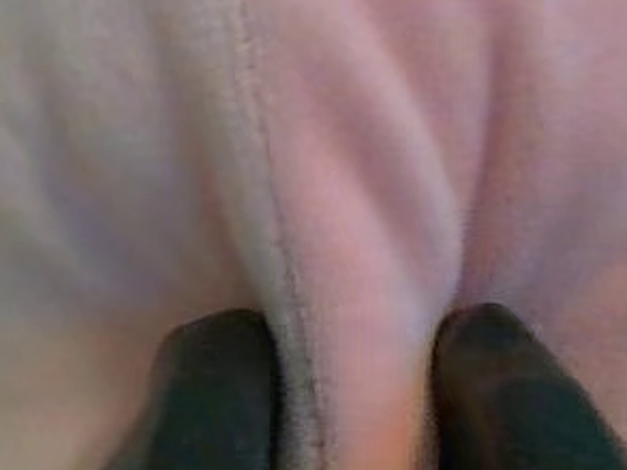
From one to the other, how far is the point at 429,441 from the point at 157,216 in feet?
0.12

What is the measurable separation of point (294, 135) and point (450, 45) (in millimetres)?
20

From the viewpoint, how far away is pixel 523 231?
97 millimetres

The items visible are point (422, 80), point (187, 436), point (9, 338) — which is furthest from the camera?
point (9, 338)

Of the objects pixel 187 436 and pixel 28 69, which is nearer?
pixel 187 436

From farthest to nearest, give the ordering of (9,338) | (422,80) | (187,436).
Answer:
(9,338) → (422,80) → (187,436)

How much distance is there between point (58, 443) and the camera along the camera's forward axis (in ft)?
0.34

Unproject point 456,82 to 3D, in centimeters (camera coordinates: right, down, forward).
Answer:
(1.5, -1.5, 9.0)

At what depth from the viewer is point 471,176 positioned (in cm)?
9.2

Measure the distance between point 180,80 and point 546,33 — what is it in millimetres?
39

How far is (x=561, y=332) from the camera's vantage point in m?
0.10

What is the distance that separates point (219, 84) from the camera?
83mm

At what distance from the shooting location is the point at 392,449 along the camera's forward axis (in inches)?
3.08

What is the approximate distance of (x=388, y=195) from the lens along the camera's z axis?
8.5 centimetres

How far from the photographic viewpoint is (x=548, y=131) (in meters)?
0.09

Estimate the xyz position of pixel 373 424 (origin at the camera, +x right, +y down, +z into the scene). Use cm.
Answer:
(0.5, 1.7, 7.8)

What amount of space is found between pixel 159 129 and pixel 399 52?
0.082ft

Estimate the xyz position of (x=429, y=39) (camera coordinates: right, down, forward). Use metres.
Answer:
(0.012, -0.019, 0.088)

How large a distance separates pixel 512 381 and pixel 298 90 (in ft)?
0.11

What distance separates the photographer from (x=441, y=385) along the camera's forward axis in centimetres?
8.1

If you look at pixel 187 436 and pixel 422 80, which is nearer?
pixel 187 436

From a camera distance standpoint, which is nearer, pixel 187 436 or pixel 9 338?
pixel 187 436

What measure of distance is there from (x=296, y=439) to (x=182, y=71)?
3.7 centimetres
